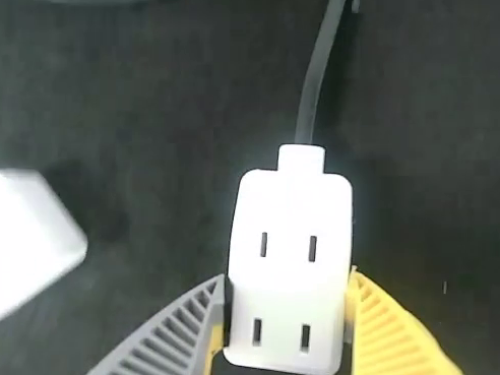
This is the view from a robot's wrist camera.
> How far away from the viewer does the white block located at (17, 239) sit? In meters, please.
0.119 m from the camera.
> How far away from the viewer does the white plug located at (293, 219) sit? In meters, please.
0.113 m from the camera.
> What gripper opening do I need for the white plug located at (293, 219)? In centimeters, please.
Best guess: 2.9 cm.
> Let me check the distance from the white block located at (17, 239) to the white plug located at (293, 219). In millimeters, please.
71 mm or so.
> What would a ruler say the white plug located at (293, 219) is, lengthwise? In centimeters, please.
around 5.5 cm
